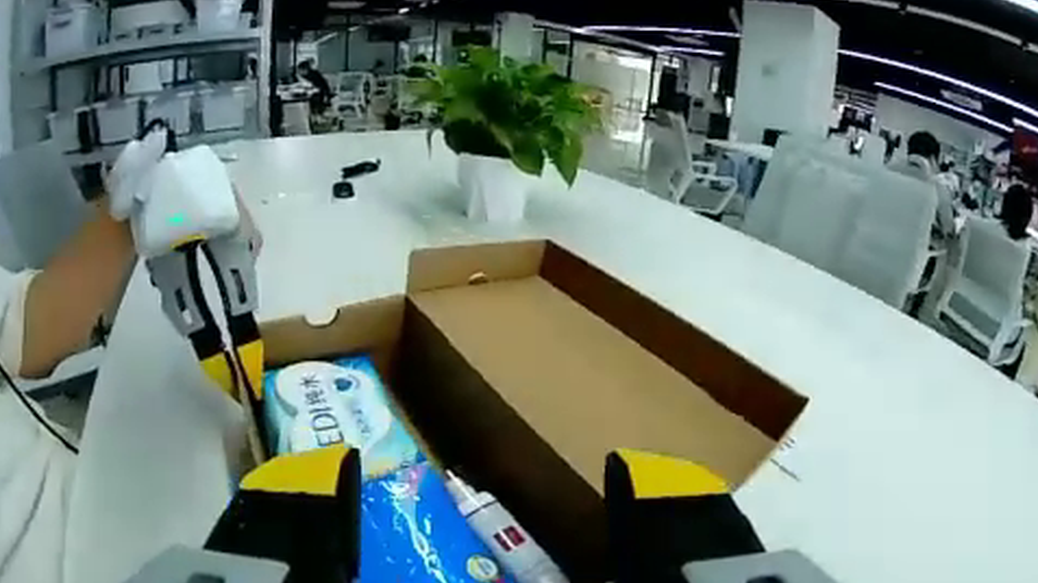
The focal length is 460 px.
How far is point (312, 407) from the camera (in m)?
0.290
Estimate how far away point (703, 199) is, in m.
2.708
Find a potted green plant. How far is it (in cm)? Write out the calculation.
Location: (510, 118)
Opposite edges: (456, 152), (587, 91)
Apparent size = sqrt((587 - 456)^2 + (152 - 91)^2) = 145 px
True size: about 25.9 cm
Depth = focal length * true size / apparent size = 460 * 25.9 / 145 = 82.2 cm
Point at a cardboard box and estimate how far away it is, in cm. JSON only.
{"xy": [525, 364], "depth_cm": 31.6}
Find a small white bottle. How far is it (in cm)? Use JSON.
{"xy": [497, 527], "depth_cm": 24.4}
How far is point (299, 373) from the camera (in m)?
0.324
